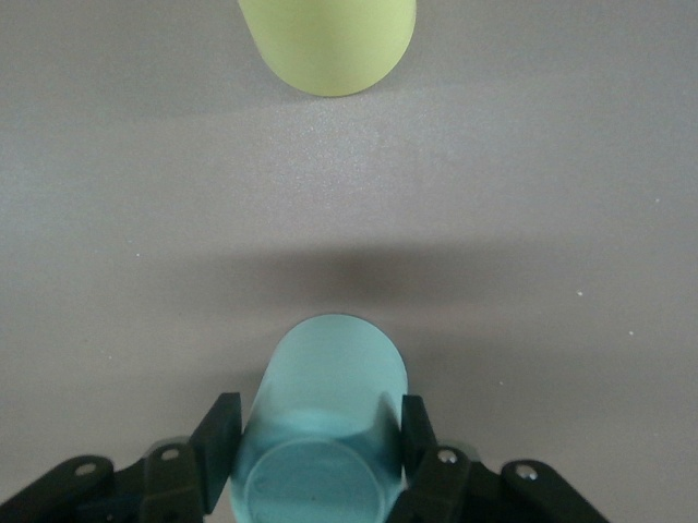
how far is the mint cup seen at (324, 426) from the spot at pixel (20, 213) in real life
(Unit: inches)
7.5 inches
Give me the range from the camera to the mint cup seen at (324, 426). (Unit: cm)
13.2 centimetres
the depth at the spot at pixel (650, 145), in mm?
191 millimetres
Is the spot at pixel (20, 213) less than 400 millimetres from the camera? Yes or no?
Yes
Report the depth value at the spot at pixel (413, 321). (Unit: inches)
8.1 inches
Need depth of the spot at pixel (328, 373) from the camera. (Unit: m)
0.159 metres
